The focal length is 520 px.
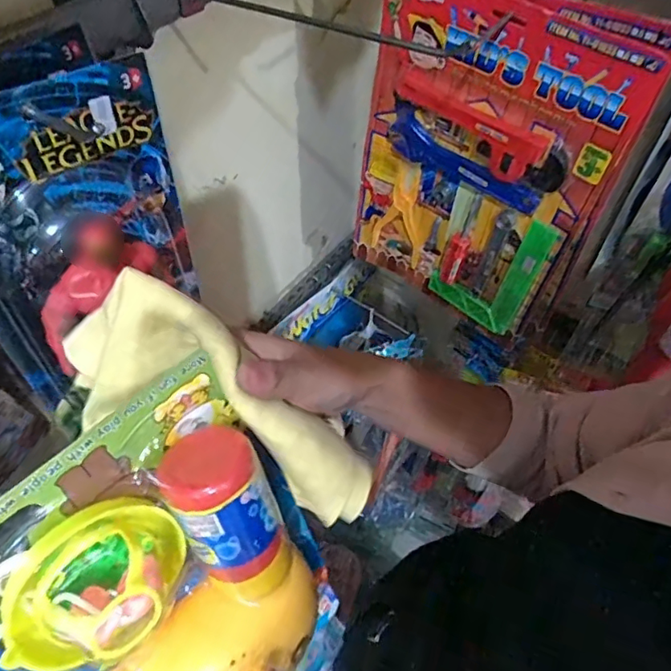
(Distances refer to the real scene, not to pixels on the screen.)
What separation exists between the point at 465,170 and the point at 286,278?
413 mm

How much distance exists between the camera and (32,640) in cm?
22.7

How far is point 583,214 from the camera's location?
1.620 ft

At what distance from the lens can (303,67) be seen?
0.666m

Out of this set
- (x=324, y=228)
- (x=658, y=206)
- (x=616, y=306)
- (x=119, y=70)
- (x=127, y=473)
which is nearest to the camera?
(x=127, y=473)

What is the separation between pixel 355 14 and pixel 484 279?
15.29 inches

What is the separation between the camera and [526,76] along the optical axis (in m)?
0.444

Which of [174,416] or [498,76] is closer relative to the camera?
[174,416]

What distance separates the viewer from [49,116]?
278 mm

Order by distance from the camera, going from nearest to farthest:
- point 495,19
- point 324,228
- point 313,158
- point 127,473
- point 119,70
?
point 127,473, point 119,70, point 495,19, point 313,158, point 324,228

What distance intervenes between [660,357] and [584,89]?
27.7 centimetres

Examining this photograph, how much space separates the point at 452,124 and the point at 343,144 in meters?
0.311

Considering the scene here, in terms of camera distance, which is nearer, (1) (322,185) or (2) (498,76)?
(2) (498,76)

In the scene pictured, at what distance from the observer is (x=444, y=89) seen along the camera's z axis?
1.642 ft

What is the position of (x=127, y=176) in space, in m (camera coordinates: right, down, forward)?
(-0.135, -0.103, 0.334)

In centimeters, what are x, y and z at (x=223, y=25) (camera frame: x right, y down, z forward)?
(-11.0, -30.5, 50.6)

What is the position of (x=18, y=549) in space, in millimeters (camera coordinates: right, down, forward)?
(-136, 91, 224)

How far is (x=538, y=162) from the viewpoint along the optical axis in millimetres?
479

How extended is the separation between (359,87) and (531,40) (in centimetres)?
34.7

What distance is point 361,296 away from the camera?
1048 mm

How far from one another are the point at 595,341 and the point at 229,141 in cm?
48.4

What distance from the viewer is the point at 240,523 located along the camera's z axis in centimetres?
25.3

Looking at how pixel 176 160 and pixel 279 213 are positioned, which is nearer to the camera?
pixel 176 160
